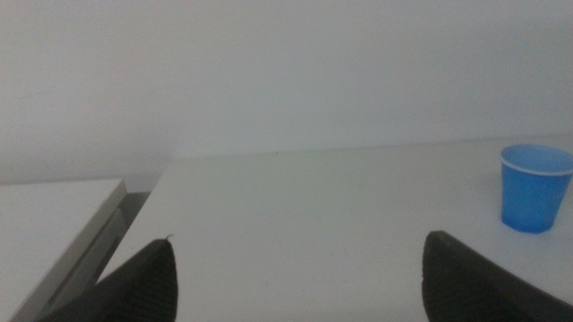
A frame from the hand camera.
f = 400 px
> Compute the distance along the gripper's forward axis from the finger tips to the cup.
258 mm
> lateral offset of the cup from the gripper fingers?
Right 234 mm
